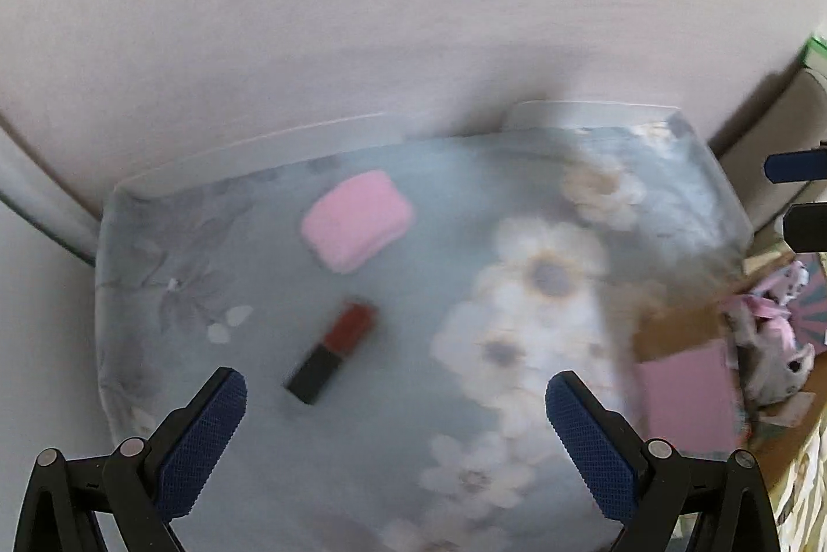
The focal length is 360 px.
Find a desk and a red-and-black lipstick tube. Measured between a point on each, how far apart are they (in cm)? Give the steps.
Desk: at (687, 193), depth: about 32.2 cm
Red-and-black lipstick tube: at (333, 353), depth: about 24.3 cm
Gap in the image plane: about 44.0 cm
Depth gap = 32.2 - 24.3 = 7.9 cm
Distance = sqrt(gap in the image plane^2 + depth gap^2) = sqrt(44.0^2 + 7.9^2) = 44.7 cm
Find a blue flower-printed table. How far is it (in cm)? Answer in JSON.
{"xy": [542, 292], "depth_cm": 28.2}
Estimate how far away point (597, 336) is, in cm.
27.1
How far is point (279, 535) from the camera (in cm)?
20.9
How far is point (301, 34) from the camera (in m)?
0.184
